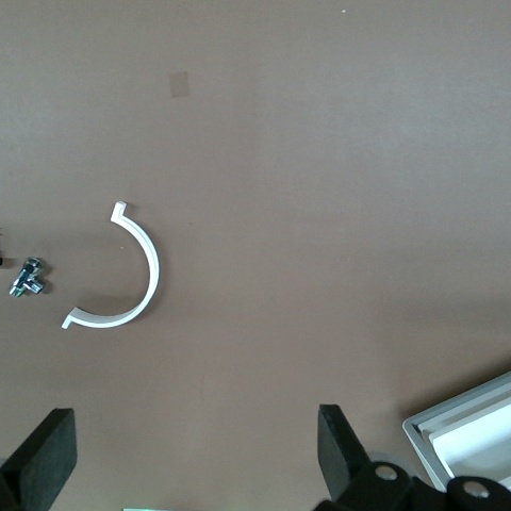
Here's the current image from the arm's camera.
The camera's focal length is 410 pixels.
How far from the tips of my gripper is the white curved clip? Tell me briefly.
The separation between the fingertips and the white curved clip measures 447 millimeters.
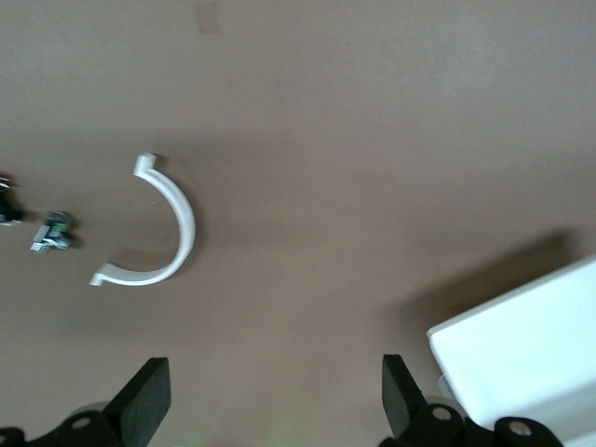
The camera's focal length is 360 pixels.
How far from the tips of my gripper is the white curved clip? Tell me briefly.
The separation between the fingertips and the white curved clip measures 389 millimeters.
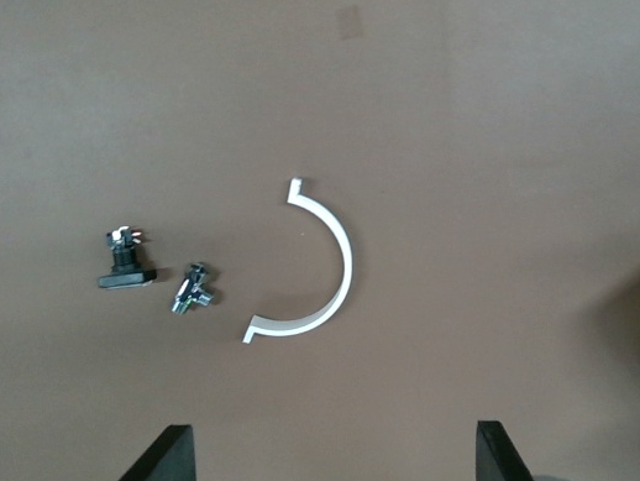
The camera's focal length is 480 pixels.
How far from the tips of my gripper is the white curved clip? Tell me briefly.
The separation between the fingertips and the white curved clip measures 389 millimeters.
